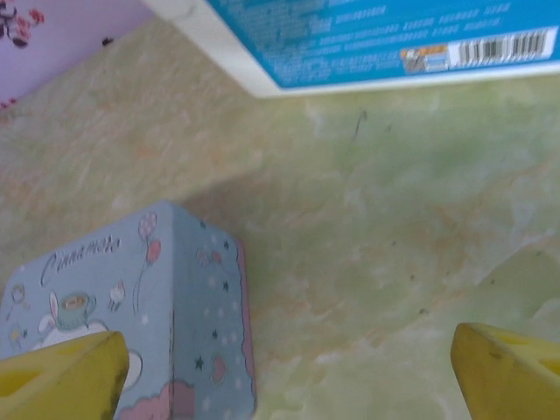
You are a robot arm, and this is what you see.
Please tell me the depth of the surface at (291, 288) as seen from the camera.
0.226 metres.

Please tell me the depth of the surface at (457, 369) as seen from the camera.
0.092 metres.

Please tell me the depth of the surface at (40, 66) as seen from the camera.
0.599 metres.

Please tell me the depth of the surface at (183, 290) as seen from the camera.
0.181 metres.

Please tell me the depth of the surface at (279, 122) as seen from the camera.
0.287 metres.

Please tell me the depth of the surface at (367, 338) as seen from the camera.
0.192 metres.

